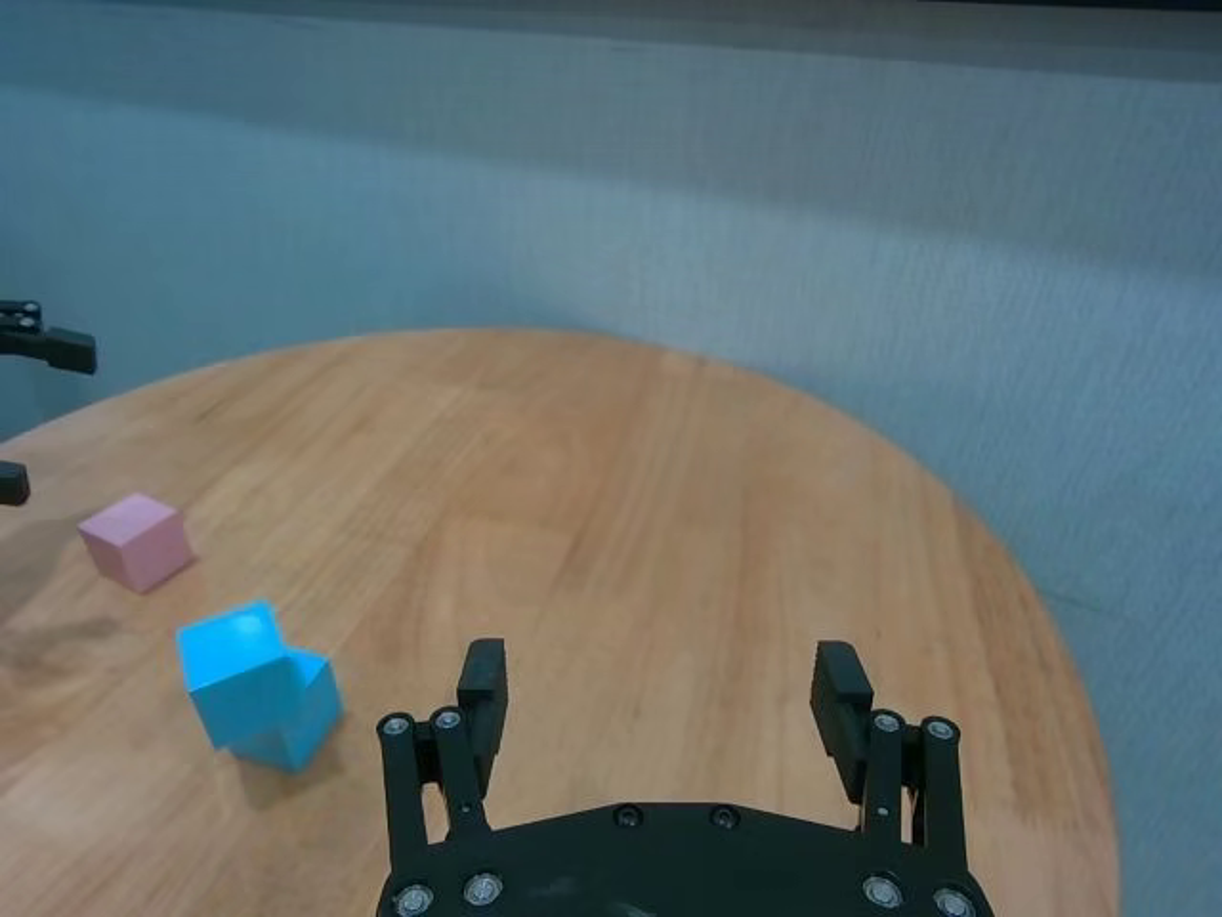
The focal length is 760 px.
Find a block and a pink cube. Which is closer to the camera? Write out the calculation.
Block: pixel (287, 746), depth ≈ 26.6 cm
Pink cube: pixel (138, 545), depth ≈ 34.0 cm
Depths: 26.6 < 34.0
Answer: block
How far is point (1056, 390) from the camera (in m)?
0.465
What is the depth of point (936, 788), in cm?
12.5
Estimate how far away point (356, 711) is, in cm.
29.8
